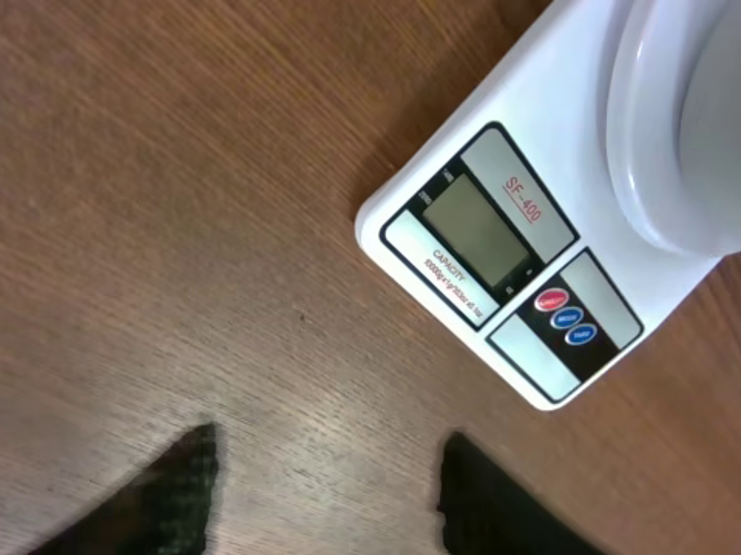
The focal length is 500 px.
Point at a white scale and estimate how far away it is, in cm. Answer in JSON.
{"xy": [502, 221], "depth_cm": 18.7}
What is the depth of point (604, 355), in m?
0.24
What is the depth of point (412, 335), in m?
0.22
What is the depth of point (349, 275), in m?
0.20
